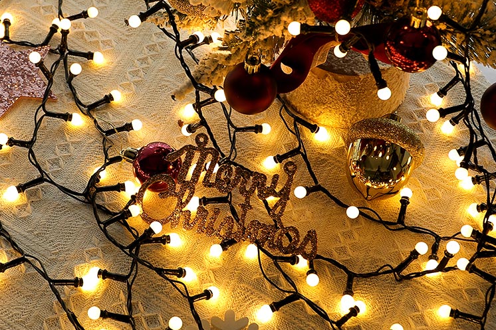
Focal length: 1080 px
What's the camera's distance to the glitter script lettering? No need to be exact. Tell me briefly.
74 cm from the camera.
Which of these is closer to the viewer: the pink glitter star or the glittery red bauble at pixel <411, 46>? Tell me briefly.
Should be the glittery red bauble.
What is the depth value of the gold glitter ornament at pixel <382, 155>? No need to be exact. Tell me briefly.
Maybe 76 cm.
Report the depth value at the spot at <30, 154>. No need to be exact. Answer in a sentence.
I'd estimate 80 cm.
